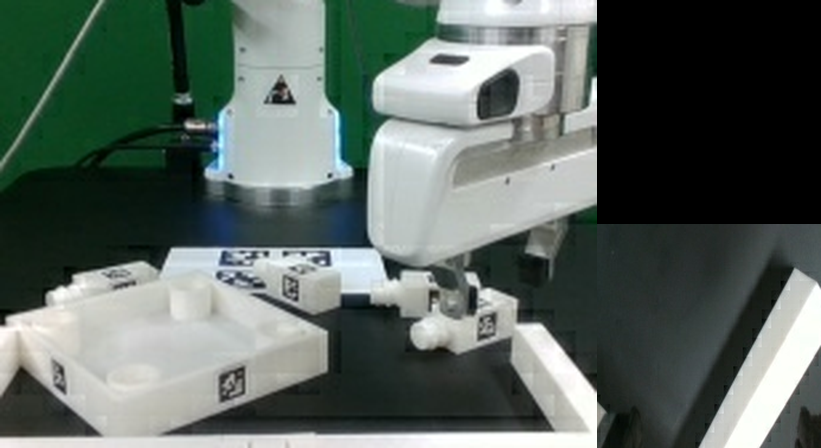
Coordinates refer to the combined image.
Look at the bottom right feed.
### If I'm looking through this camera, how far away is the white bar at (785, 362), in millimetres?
127 millimetres

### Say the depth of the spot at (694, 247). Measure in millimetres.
137 millimetres

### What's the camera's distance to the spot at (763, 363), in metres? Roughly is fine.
0.14 metres

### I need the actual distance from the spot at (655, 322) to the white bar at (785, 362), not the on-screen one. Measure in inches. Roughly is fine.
4 inches

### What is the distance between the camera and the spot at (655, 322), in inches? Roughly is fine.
6 inches

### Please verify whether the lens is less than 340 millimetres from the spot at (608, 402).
Yep

